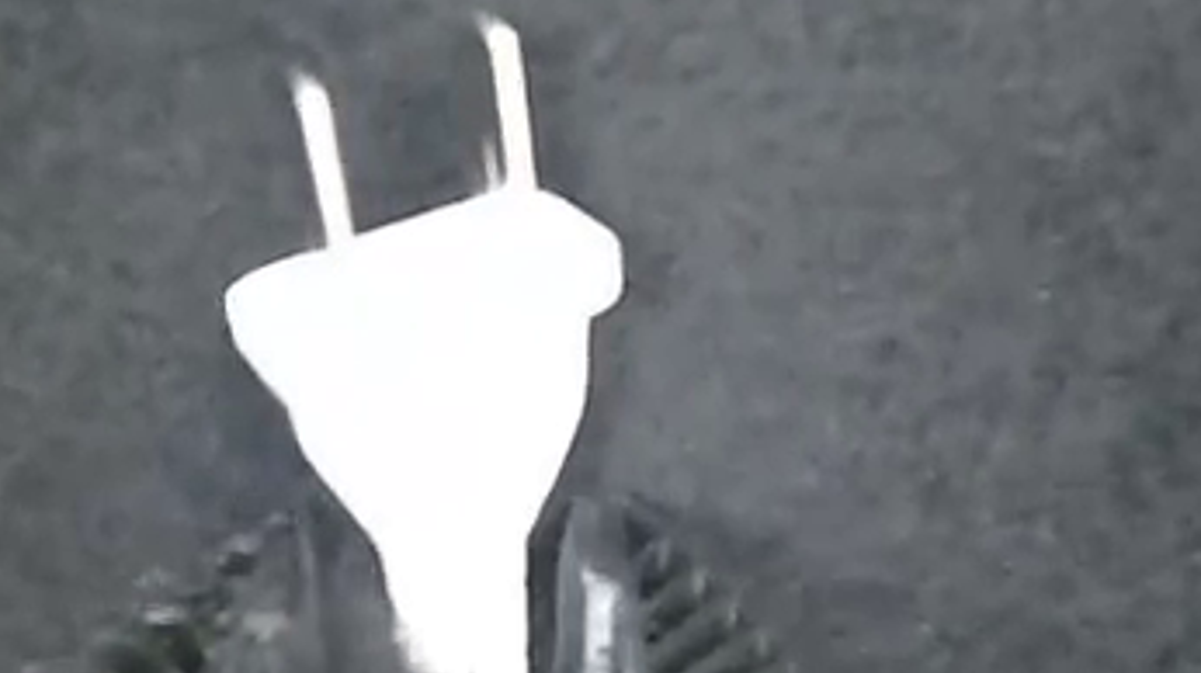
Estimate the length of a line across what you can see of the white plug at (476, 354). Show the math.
Actual size ≈ 2.5 cm
Endpoints: (300, 441), (618, 285)
Size in pixels = √((618 − 300)² + (441 − 285)²) = 354 px
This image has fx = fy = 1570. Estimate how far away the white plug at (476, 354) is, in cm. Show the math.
Distance from the camera = focal length × actual size ÷ size in pixels = 1570 × 2.5 ÷ 354 = 11.1 cm
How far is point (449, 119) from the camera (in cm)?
10.8
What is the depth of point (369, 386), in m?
0.108
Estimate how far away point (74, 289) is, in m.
0.111
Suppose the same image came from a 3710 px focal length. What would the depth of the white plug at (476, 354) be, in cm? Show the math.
Distance from the camera = focal length × actual size ÷ size in pixels = 3710 × 2.5 ÷ 354 = 26.2 cm
